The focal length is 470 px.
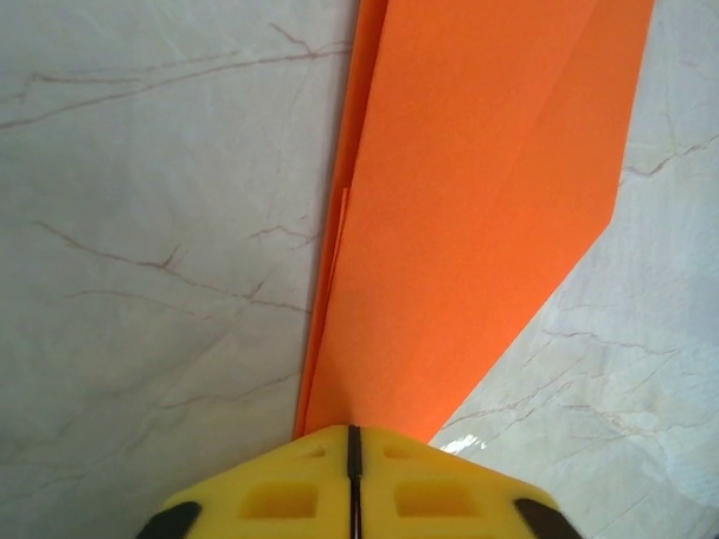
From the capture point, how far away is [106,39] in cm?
5.7

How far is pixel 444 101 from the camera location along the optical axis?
0.09m

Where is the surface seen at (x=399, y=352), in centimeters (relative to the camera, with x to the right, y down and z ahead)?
(0.8, 1.7, 9.6)

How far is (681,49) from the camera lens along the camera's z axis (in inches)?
5.50

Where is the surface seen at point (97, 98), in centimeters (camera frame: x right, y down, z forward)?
(-3.3, -2.1, 5.8)

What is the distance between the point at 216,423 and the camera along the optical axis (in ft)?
0.25

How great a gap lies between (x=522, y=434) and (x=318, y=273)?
89 mm

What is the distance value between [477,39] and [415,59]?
0.02m

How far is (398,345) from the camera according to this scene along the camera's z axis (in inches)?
3.77

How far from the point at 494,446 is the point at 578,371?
0.132 ft

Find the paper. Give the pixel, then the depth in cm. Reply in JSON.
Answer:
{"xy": [476, 203], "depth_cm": 10.1}

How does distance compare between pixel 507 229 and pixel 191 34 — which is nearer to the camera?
pixel 191 34

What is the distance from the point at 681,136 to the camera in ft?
0.50

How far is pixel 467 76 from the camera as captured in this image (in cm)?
9.1

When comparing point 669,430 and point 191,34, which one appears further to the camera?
point 669,430

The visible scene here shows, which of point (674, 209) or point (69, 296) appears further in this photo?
point (674, 209)

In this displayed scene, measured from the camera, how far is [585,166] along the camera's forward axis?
12.3cm

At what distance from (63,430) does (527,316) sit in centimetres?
10.5
